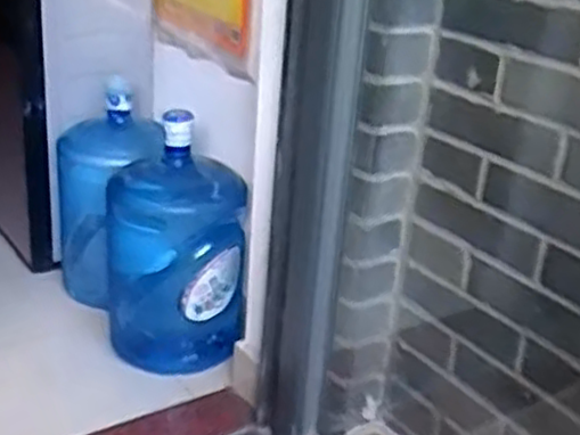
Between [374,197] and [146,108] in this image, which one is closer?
[374,197]

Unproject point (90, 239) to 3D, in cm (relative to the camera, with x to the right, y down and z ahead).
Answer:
(-43.2, 4.8, 176.4)

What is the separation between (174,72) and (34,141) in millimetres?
420

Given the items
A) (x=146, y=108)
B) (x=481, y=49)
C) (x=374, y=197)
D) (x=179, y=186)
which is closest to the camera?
(x=481, y=49)

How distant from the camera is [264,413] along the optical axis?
59.98 inches

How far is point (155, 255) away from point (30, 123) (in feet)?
2.08

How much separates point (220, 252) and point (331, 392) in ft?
1.19

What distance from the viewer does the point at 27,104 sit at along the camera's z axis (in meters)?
1.94

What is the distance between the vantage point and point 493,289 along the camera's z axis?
44.98 inches

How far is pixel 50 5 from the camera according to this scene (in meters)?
1.86

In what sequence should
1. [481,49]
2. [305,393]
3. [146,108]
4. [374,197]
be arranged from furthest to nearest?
[146,108]
[305,393]
[374,197]
[481,49]

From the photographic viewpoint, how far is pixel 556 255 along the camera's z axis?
106.9 centimetres

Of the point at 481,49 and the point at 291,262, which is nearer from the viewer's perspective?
the point at 481,49

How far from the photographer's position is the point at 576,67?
947mm

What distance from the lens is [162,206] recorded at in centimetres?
148.4

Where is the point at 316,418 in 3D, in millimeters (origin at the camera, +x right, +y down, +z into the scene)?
(43, 330, 1340)

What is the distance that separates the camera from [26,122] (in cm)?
197.7

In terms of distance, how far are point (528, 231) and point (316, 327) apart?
384 millimetres

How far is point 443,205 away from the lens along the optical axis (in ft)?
3.99

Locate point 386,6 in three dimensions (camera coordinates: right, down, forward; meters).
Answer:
(0.128, -0.280, 1.085)

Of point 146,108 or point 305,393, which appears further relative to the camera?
point 146,108

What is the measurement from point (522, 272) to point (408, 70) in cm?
32.1

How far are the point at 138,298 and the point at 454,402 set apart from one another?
0.65 meters
